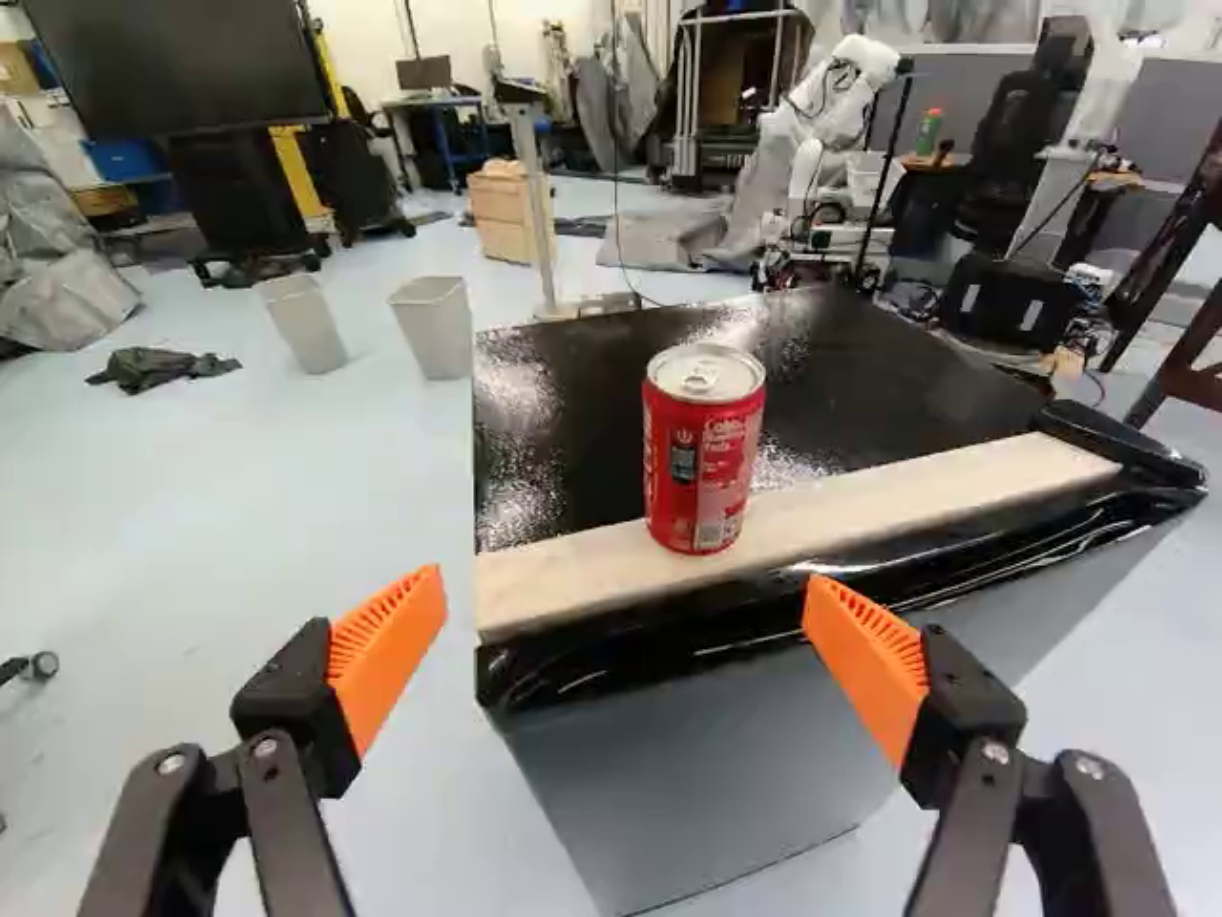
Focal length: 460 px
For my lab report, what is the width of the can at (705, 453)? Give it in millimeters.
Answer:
54 millimetres
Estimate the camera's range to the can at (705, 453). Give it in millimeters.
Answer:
210 millimetres
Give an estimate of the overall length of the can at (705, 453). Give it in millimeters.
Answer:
115 millimetres
